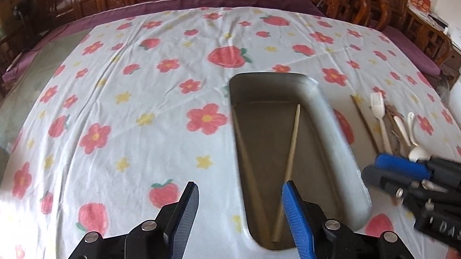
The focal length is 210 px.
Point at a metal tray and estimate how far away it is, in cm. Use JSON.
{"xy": [264, 100], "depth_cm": 29.5}
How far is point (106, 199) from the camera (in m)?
0.196
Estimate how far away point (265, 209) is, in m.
0.207
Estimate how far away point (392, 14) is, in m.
1.027
